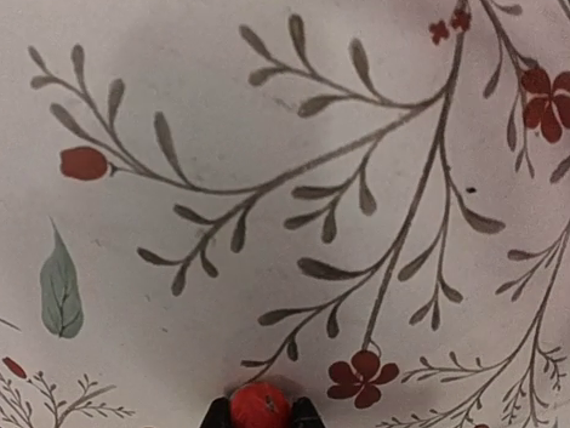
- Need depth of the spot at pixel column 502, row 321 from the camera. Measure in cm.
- roughly 8.6 centimeters
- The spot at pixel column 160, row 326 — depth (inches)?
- roughly 3.4 inches
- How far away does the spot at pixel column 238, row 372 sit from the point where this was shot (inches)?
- roughly 3.6 inches
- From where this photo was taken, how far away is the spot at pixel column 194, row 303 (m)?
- roughly 0.084 meters
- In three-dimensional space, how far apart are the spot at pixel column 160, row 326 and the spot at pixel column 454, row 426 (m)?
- roughly 0.084 meters
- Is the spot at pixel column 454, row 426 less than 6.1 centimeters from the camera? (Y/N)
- N
